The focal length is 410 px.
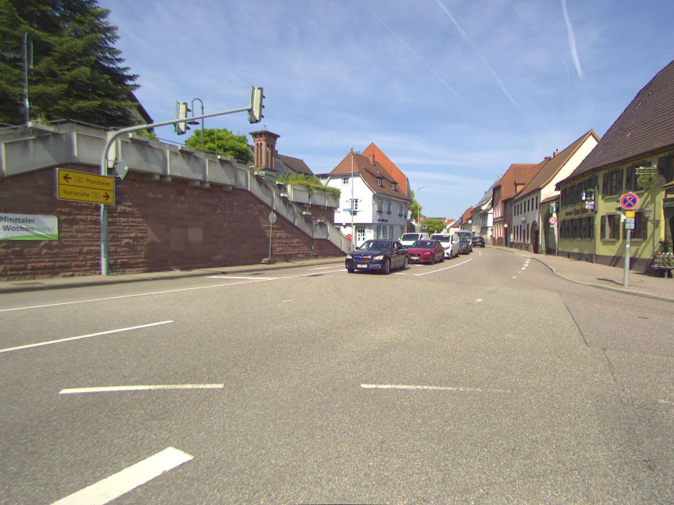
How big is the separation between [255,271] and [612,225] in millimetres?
21263

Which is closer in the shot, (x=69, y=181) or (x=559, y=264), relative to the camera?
(x=69, y=181)

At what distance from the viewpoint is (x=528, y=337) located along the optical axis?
6.52 meters

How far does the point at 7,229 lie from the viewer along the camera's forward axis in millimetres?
13331

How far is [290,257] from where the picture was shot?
1060 inches

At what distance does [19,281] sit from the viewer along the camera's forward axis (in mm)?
12400

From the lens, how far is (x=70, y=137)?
48.3 feet

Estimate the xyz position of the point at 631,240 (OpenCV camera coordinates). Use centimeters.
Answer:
(1622, -66, 2261)

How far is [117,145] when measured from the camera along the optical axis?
15.6 m

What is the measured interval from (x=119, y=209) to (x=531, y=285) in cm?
1580

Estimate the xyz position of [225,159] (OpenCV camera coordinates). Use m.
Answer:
(-5.57, -4.47, 20.83)

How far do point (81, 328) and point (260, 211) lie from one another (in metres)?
18.4

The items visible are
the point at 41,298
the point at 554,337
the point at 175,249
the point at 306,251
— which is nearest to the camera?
the point at 554,337

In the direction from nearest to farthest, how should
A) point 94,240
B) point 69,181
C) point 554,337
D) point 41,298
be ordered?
point 554,337 → point 41,298 → point 69,181 → point 94,240

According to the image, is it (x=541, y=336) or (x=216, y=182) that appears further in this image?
(x=216, y=182)

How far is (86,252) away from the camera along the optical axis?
15326 millimetres

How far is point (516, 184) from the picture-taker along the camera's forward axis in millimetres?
57827

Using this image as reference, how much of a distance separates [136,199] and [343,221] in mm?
29235

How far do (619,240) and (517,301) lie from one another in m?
17.9

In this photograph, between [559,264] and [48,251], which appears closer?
[48,251]

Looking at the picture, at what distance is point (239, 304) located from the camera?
8.77m

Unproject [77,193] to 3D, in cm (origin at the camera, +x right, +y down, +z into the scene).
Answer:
(-896, -196, 1449)

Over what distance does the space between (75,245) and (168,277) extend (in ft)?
10.9
